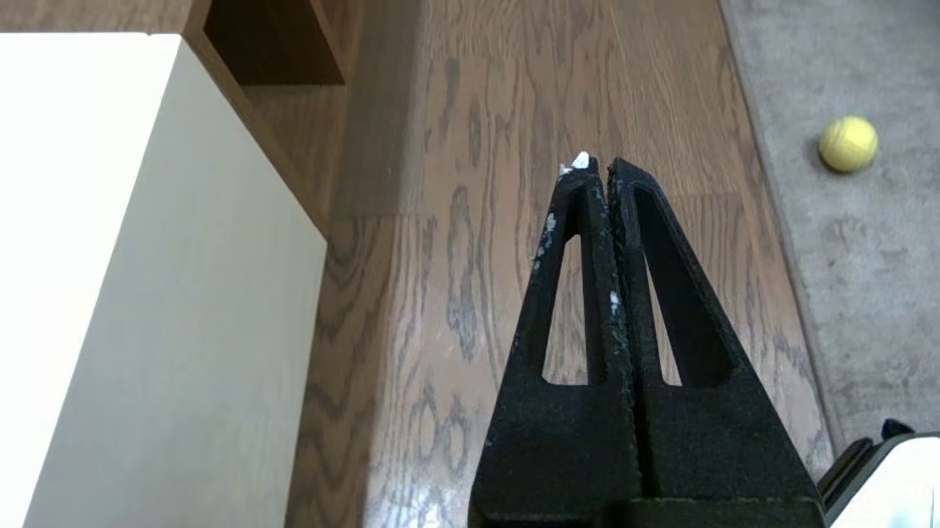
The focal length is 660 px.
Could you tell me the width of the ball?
6.6 cm
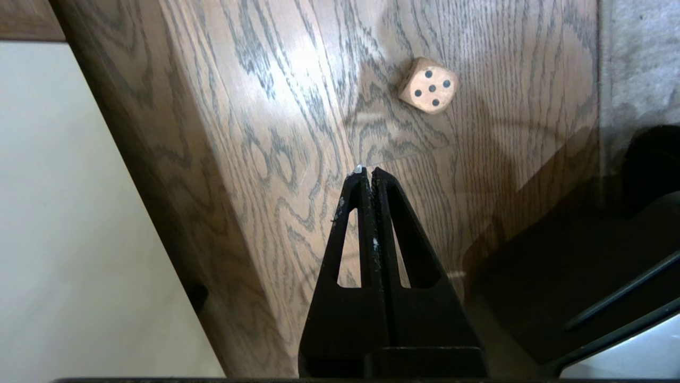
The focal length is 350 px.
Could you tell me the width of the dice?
5.3 cm
